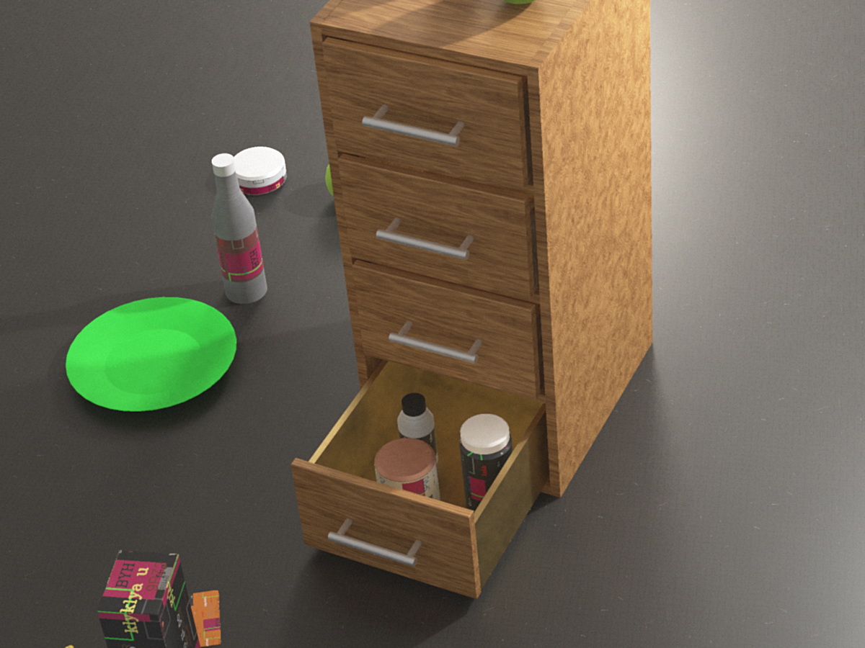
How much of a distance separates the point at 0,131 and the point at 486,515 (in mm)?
1283

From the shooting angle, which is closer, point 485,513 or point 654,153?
point 485,513

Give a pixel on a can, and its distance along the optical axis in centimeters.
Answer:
[259,171], 300.7 centimeters

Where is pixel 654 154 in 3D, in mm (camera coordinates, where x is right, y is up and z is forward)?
(337, 258, 3019)

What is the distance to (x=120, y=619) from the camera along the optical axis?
2177mm

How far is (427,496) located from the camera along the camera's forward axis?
238.8 centimetres

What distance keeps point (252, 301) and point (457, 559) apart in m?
0.656

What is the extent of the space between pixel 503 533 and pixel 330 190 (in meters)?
0.761

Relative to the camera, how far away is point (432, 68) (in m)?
2.121

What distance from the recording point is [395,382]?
2552mm

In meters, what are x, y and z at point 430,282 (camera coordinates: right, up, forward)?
(-0.002, 0.049, 2.337)

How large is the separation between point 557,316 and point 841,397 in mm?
484

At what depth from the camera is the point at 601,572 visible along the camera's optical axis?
2.389 meters

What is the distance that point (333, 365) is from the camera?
271.1cm

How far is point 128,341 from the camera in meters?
2.776

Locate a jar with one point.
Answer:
[482, 455]

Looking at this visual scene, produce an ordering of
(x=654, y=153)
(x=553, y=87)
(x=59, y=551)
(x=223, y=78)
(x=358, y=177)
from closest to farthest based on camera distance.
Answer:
(x=553, y=87) → (x=358, y=177) → (x=59, y=551) → (x=654, y=153) → (x=223, y=78)

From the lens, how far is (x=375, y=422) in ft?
8.277

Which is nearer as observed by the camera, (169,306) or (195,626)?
(195,626)
